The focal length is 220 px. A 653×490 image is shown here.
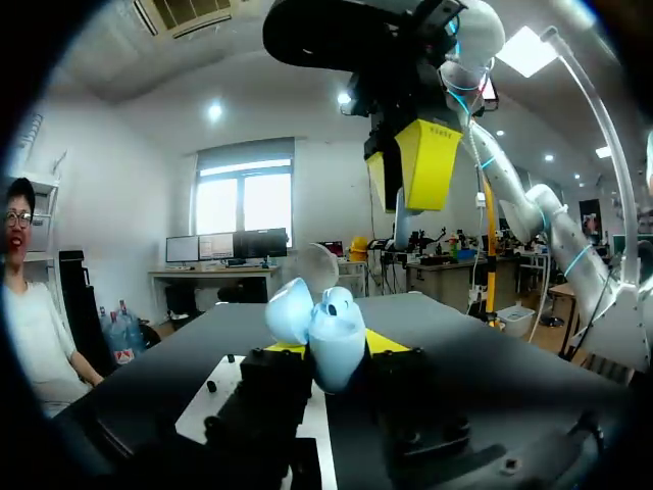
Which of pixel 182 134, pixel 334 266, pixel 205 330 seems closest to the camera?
pixel 205 330

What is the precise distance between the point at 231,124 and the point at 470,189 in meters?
3.764

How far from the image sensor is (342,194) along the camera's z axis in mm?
2838

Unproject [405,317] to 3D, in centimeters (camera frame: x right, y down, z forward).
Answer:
(16.2, 15.9, 46.5)

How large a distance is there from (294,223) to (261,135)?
139.2 cm

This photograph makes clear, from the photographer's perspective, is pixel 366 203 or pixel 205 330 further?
pixel 366 203

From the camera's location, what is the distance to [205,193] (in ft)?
8.994

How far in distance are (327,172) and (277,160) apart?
2.466 feet

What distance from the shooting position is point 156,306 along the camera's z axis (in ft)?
6.484

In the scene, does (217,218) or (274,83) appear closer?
(274,83)

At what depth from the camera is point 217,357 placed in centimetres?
28.6

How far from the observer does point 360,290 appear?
2.570m

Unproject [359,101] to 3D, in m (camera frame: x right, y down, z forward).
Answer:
(0.018, -0.115, 0.138)

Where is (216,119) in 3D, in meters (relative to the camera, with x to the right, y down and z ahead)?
(-1.693, -1.841, 2.294)

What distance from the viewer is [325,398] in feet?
0.668

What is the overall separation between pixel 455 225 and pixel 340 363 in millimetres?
3272

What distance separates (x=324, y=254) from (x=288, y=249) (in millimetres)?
1621

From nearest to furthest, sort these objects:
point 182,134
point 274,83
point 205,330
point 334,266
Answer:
point 205,330 → point 334,266 → point 274,83 → point 182,134

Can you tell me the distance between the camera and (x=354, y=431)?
0.148m

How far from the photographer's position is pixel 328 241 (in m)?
2.699

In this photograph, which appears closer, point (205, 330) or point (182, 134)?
point (205, 330)

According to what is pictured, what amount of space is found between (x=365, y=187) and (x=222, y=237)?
1981 millimetres

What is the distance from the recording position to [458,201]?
2.804 m
